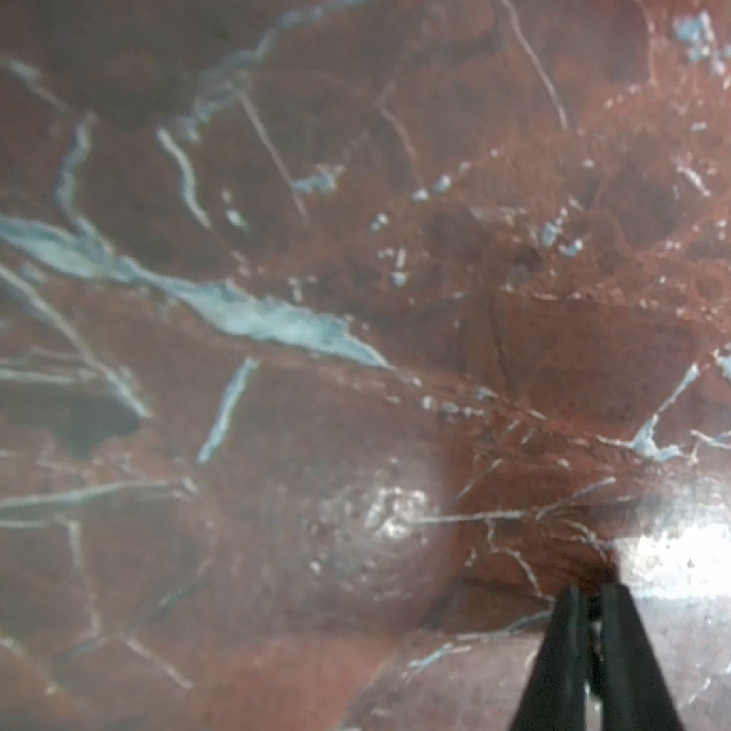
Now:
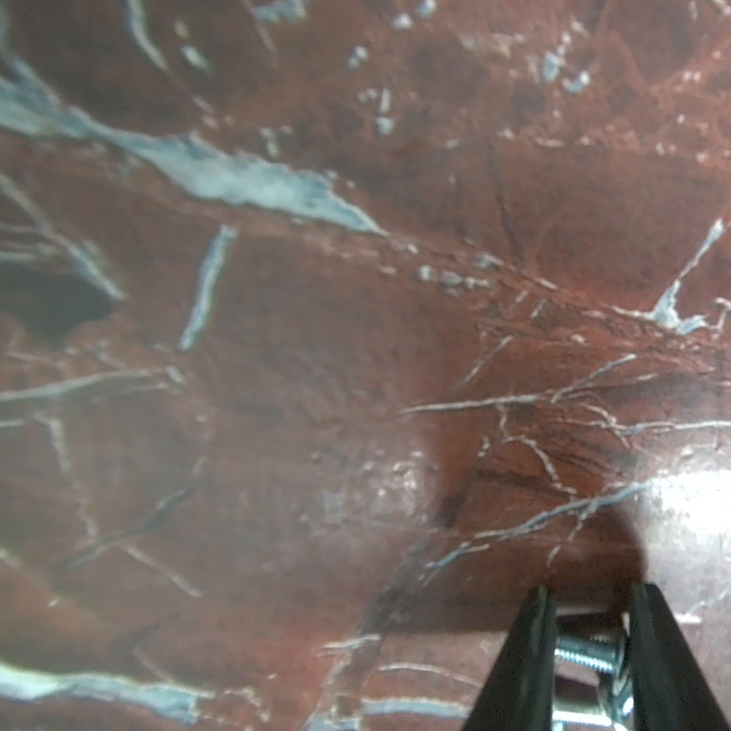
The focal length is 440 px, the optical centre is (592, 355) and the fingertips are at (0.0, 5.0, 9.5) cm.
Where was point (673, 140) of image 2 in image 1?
[656, 297]
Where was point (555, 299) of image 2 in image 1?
[543, 428]
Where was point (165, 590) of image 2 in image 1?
[158, 681]
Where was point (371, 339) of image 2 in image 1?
[373, 459]
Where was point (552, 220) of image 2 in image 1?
[544, 360]
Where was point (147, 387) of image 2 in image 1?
[162, 495]
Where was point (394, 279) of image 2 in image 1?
[398, 407]
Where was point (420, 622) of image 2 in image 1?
[401, 717]
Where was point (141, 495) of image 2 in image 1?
[146, 592]
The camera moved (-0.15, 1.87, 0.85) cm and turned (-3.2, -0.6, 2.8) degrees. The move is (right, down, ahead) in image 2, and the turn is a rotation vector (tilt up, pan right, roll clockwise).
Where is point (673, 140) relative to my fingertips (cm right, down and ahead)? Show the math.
Match in image 1: (656, 297)
Lens distortion: small
Corrected for the turn = (656, 297) rotated by (3.2, 0.6, -2.8) degrees = (658, 268)
Disparity in y = 268 - 140 = 128 px
Pixels from centre = 268 - 355 = -87 px
Depth = (focal length * move down - pixels from centre * move ahead) / disparity = (440 * 1.87 - (-87) * 0.85) / 128 = (822.8 - (-73.95)) / 128 = 896.75 / 128 = 7.0 cm
Right of the camera: about 1.3 cm
Down from the camera: about -3.2 cm
From the fingertips = (right, down, depth) - fingertips = (1.3, -3.2, 7.0) - (0.0, 5.0, 9.5) = (1.3, -8.2, -2.5) cm
Would the fingertips close on that exact spot? no
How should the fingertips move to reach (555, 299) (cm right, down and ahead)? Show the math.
Match in image 1: (543, 428)
Lens distortion: small, but non-square pixels can throw off triangulation
Estimated depth: about 8.0 cm
Right of the camera = (x - centre x) * depth / focal length = (555 - 592) * 8.0 / 440 = -0.7 cm
Down from the camera = (y - centre y) * depth / focal length = (299 - 355) * 8.0 / 440 = -1.0 cm
From the fingertips = (right, down, depth) - fingertips = (-0.7, -1.0, 8.0) - (0.0, 5.0, 9.5) = (-0.7, -6.0, -1.5) cm
Would the fingertips close on that exact spot? no
